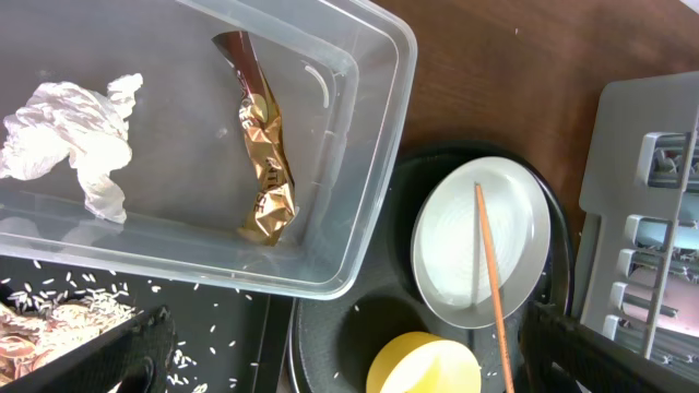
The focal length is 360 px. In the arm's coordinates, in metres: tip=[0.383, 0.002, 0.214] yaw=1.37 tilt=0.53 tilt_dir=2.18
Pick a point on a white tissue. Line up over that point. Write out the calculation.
White tissue: at (69, 123)
Going straight down, the gripper lands at: (255, 221)
Error right in the image ~ -0.111 m
Error up in the image ~ 0.067 m
Image right, in the arm's axes = (cos(yaw), sin(yaw)) = (cos(1.37), sin(1.37)) = (0.199, 0.980)
Image up, in the arm's axes = (-sin(yaw), cos(yaw)) = (-0.980, 0.199)
Move = error right * image right + error up * image up = -0.111 * (0.199, 0.980) + 0.067 * (-0.980, 0.199) = (-0.088, -0.095) m
New position = tip + move = (0.383, 0.002) + (-0.088, -0.095) = (0.295, -0.093) m
Length of the move = sqrt((-0.088)**2 + (-0.095)**2) = 0.129 m
Lined up before moving (within 0.02 m)? 0.129 >= 0.02, so no
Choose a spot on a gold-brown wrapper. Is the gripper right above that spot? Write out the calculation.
Gold-brown wrapper: at (273, 213)
Going straight down, the gripper lands at: (255, 221)
Error right in the image ~ 0.014 m
Error up in the image ~ 0.006 m
Image right, in the arm's axes = (cos(yaw), sin(yaw)) = (cos(1.37), sin(1.37)) = (0.199, 0.980)
Image up, in the arm's axes = (-sin(yaw), cos(yaw)) = (-0.980, 0.199)
Move = error right * image right + error up * image up = 0.014 * (0.199, 0.980) + 0.006 * (-0.980, 0.199) = (-0.003, 0.015) m
New position = tip + move = (0.383, 0.002) + (-0.003, 0.015) = (0.380, 0.017) m
Length of the move = sqrt((-0.003)**2 + 0.015**2) = 0.015 m
Lined up (within 0.02 m)? 0.015 < 0.02, so yes
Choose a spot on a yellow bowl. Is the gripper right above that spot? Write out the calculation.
Yellow bowl: at (426, 365)
Going straight down, the gripper lands at: (255, 221)
Error right in the image ~ 0.183 m
Error up in the image ~ -0.171 m
Image right, in the arm's axes = (cos(yaw), sin(yaw)) = (cos(1.37), sin(1.37)) = (0.199, 0.980)
Image up, in the arm's axes = (-sin(yaw), cos(yaw)) = (-0.980, 0.199)
Move = error right * image right + error up * image up = 0.183 * (0.199, 0.980) + (-0.171) * (-0.980, 0.199) = (0.204, 0.145) m
New position = tip + move = (0.383, 0.002) + (0.204, 0.145) = (0.587, 0.147) m
Length of the move = sqrt(0.204**2 + 0.145**2) = 0.250 m
Lined up (within 0.02 m)? 0.250 >= 0.02, so no
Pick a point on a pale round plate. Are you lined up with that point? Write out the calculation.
Pale round plate: at (450, 266)
Going straight down, the gripper lands at: (255, 221)
Error right in the image ~ 0.210 m
Error up in the image ~ -0.064 m
Image right, in the arm's axes = (cos(yaw), sin(yaw)) = (cos(1.37), sin(1.37)) = (0.199, 0.980)
Image up, in the arm's axes = (-sin(yaw), cos(yaw)) = (-0.980, 0.199)
Move = error right * image right + error up * image up = 0.210 * (0.199, 0.980) + (-0.064) * (-0.980, 0.199) = (0.105, 0.193) m
New position = tip + move = (0.383, 0.002) + (0.105, 0.193) = (0.488, 0.195) m
Length of the move = sqrt(0.105**2 + 0.193**2) = 0.220 m
Lined up (within 0.02 m)? 0.220 >= 0.02, so no
